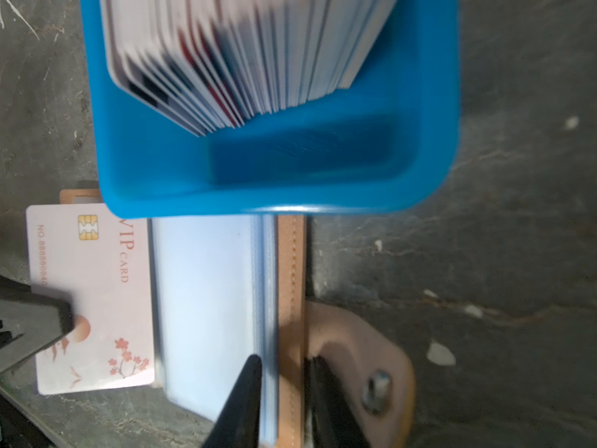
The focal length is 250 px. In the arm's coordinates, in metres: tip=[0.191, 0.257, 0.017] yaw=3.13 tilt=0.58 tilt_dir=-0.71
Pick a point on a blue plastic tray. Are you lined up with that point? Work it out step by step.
Blue plastic tray: at (358, 151)
Going straight down, the gripper lands at: (292, 365)
Offset right in the image ≈ 0.021 m
Offset up in the image ≈ 0.074 m
Image right, in the arm's axes = (cos(yaw), sin(yaw)) = (cos(3.13), sin(3.13)) = (-1.000, 0.012)
Image up, in the arm's axes = (-sin(yaw), cos(yaw)) = (-0.012, -1.000)
Move = offset right * image right + offset up * image up = 0.021 * (-1.000, 0.012) + 0.074 * (-0.012, -1.000) = (-0.022, -0.074) m
Target = tip + move = (0.191, 0.257) + (-0.022, -0.074) = (0.169, 0.183) m
Length of the move = sqrt((-0.022)^2 + (-0.074)^2) = 0.077 m
Lined up (within 0.02 m)? 0.077 >= 0.02, so no
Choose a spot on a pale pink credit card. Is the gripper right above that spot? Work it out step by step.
Pale pink credit card: at (89, 254)
Going straight down, the gripper lands at: (292, 365)
Offset right in the image ≈ -0.101 m
Offset up in the image ≈ 0.034 m
Image right, in the arm's axes = (cos(yaw), sin(yaw)) = (cos(3.13), sin(3.13)) = (-1.000, 0.012)
Image up, in the arm's axes = (-sin(yaw), cos(yaw)) = (-0.012, -1.000)
Move = offset right * image right + offset up * image up = -0.101 * (-1.000, 0.012) + 0.034 * (-0.012, -1.000) = (0.101, -0.035) m
Target = tip + move = (0.191, 0.257) + (0.101, -0.035) = (0.292, 0.222) m
Length of the move = sqrt(0.101^2 + (-0.035)^2) = 0.107 m
Lined up (within 0.02 m)? 0.107 >= 0.02, so no
